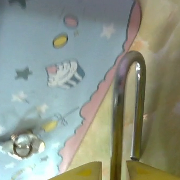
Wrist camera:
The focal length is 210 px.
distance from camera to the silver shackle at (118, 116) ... 7.4 cm
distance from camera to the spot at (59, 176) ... 7.8 cm
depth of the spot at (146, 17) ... 8.8 cm
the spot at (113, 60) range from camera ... 9.5 cm
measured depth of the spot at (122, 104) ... 7.4 cm
